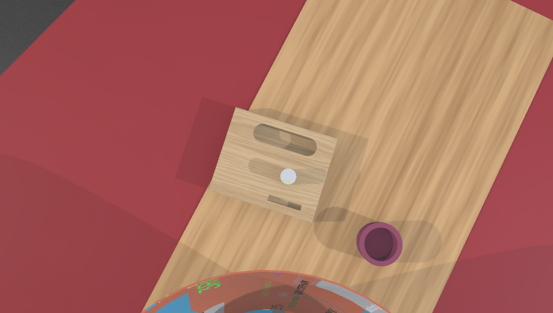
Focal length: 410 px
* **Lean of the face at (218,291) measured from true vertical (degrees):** 26
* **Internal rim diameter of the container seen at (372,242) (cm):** 2.6
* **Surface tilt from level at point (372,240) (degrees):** 0
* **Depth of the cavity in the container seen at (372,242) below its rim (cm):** 1.3
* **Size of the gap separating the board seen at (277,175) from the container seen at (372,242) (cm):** 3.9
